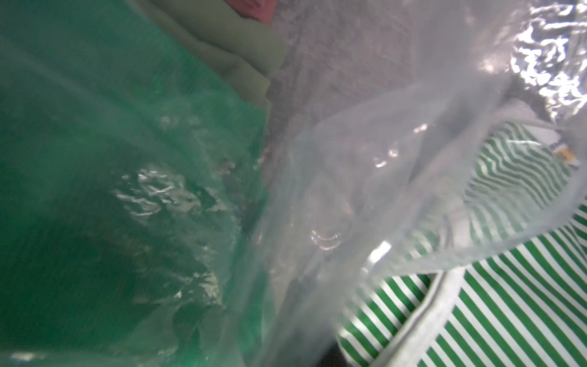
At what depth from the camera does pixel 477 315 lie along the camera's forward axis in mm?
141

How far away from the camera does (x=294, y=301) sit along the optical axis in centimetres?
7.8

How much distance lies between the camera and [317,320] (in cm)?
6.9

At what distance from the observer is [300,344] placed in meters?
0.062

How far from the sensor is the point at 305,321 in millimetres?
70
